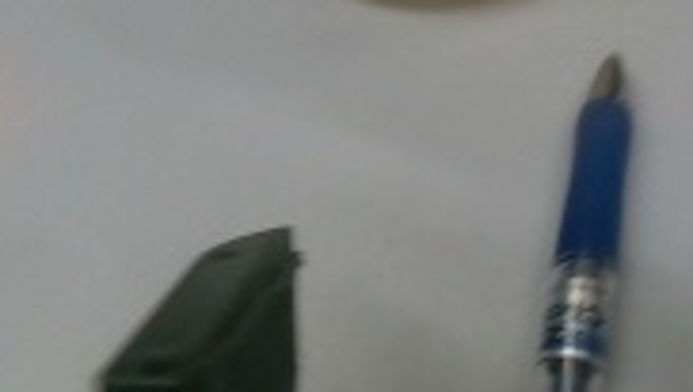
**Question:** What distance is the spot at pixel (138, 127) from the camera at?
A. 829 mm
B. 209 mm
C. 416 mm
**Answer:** B. 209 mm

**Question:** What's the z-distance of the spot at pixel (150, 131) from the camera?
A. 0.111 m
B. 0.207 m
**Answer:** B. 0.207 m

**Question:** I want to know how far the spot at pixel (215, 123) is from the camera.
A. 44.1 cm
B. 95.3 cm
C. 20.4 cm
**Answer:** C. 20.4 cm

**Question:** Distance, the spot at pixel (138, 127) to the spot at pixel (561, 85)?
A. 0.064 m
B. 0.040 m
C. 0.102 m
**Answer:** C. 0.102 m

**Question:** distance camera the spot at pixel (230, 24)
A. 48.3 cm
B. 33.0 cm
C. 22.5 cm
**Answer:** C. 22.5 cm

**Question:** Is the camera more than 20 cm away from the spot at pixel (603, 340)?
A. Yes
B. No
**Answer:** B. No

